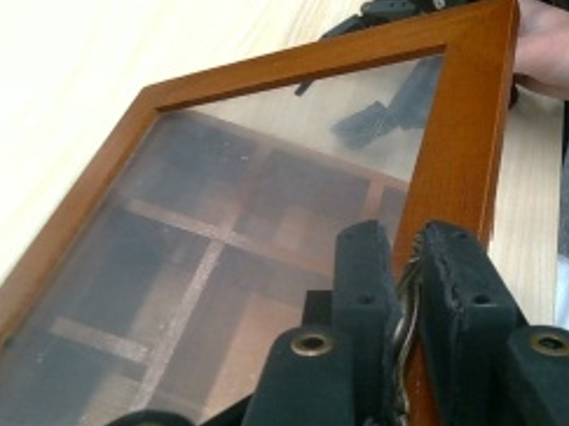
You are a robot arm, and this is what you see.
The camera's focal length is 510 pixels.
Of the spot at (455,300) and the spot at (115,237), which lies nearer to the camera? the spot at (455,300)
Of the spot at (48,413) and the spot at (232,417), is the latter farther from the camera? True or false? false
Camera-to-spot at (403,155) range? 18.9 centimetres
Depth estimate for the spot at (5,106), please. 34.6 centimetres
